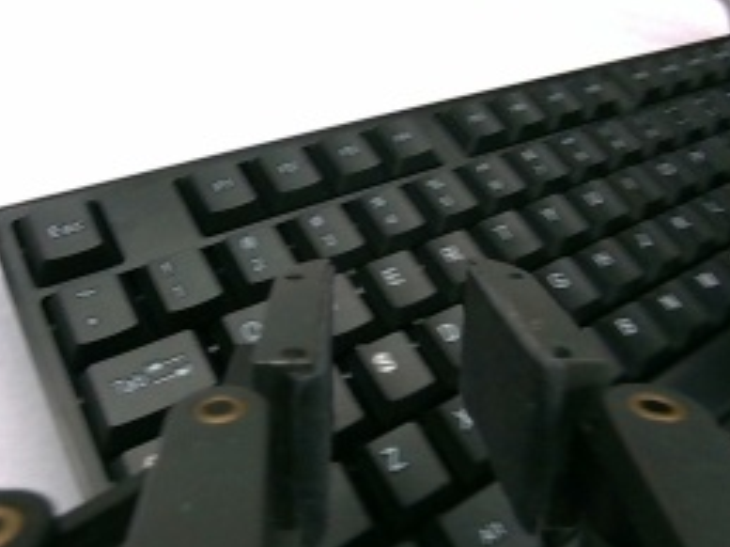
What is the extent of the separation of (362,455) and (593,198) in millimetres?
109

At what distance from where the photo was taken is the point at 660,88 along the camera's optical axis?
23.3 centimetres

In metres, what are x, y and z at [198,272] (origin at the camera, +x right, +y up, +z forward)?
(-0.038, 0.000, 0.137)

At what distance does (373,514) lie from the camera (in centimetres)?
12.4

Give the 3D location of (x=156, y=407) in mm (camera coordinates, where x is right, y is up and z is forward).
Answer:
(-41, -26, 118)

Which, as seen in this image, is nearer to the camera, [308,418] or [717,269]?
[308,418]

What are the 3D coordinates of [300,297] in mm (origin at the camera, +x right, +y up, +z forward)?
(-10, -4, 92)

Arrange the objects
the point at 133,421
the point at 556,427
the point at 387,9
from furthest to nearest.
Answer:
the point at 387,9 → the point at 133,421 → the point at 556,427

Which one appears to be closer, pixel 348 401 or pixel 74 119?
pixel 348 401

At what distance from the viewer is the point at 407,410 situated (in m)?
0.134

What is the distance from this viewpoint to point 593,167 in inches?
7.71

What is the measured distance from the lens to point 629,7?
32.0cm

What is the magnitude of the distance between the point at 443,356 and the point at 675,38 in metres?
0.259

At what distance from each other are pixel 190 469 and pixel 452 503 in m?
0.082

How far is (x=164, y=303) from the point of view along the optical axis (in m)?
0.131

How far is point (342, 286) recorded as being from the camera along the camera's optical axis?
145mm

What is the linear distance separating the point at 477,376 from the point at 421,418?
42mm

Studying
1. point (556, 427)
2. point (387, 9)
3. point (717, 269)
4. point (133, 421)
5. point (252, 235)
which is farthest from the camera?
point (387, 9)

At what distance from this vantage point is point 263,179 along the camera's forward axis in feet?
0.522

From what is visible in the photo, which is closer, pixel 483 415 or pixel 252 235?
pixel 483 415

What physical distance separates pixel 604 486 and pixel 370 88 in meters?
0.186

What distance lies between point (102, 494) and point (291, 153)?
113 mm

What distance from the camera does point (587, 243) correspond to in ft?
0.596
